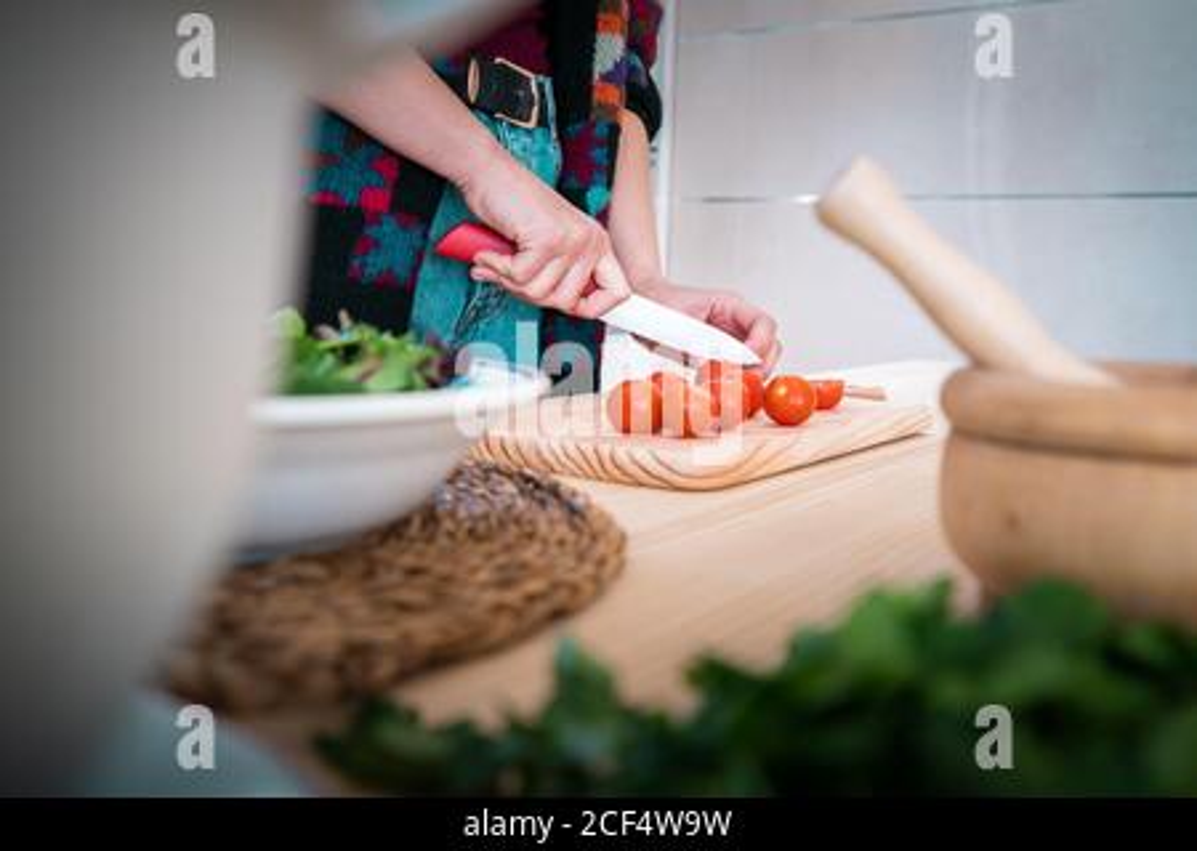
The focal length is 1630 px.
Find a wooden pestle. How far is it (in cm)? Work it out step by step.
Pixel: (948, 280)
Edges: (833, 187), (1110, 384)
Size in the image = √((1110 - 833)² + (384 - 187)²) = 340 px
True size ≈ 16.0 cm
Distance from the camera = focal length × true size / size in the image = 1630 × 16.0 / 340 = 76.7 cm
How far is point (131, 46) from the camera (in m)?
0.546
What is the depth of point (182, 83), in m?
0.554
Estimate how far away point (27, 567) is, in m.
0.558
